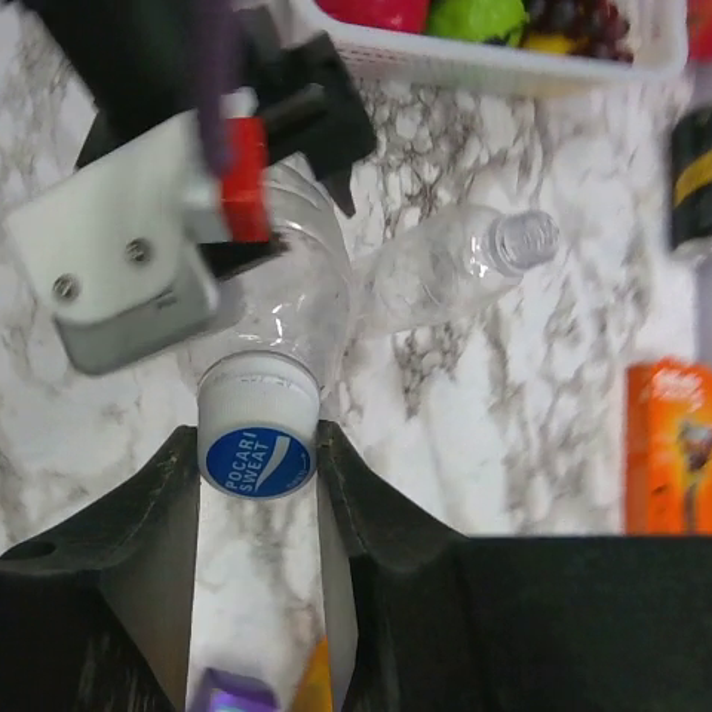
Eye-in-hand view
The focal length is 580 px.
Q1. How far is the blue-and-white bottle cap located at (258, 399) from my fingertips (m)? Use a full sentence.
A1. The straight-line distance between the gripper tips and the blue-and-white bottle cap located at (258, 399) is 0.017 m.

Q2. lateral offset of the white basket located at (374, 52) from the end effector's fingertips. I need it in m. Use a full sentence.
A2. The left/right displacement of the white basket located at (374, 52) relative to the tool tip is 0.075 m to the right.

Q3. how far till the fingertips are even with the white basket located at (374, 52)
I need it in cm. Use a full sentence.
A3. The forward distance from the fingertips along the gripper's pointing direction to the white basket located at (374, 52) is 36.4 cm.

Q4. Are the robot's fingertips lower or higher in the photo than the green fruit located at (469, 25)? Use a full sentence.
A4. In the photo, the robot's fingertips appear lower than the green fruit located at (469, 25).

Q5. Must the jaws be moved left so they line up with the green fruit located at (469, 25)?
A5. no

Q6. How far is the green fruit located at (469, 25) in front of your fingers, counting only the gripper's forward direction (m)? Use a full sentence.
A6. Along the tool axis, the green fruit located at (469, 25) sits beyond the tool tip by 0.404 m.

